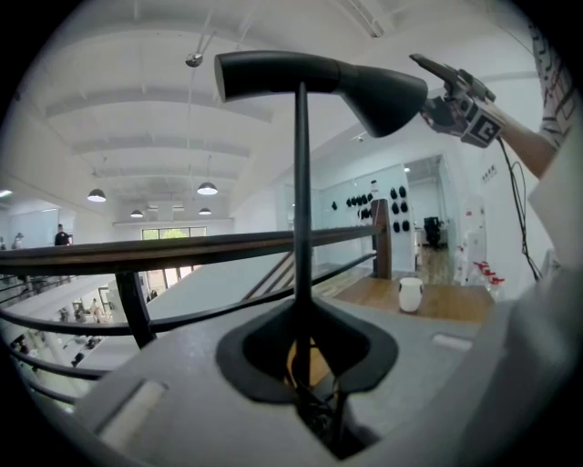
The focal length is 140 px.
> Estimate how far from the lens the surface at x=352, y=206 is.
The surface at x=352, y=206 sits about 3.90 m away.
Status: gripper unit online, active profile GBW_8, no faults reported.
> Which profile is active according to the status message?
The active profile is GBW_8.
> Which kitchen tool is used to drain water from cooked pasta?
A colander
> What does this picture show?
It shows a black desk lamp on a grey surface beside a railing, inside a bright white building with an open lower level.
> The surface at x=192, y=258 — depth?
It's about 0.32 m away.
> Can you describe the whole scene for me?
A black lamp stands in the middle of a fisheye view, with a person's arm and a handheld device reaching in from the upper right. A wooden-topped railing runs across the left, overlooking a lower floor with people and hanging lights. Farther back are a white cup on a wooden surface and a pale wall with rows of dark round items.
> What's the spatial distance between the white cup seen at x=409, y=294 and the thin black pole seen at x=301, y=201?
Straight line: 0.51 m.
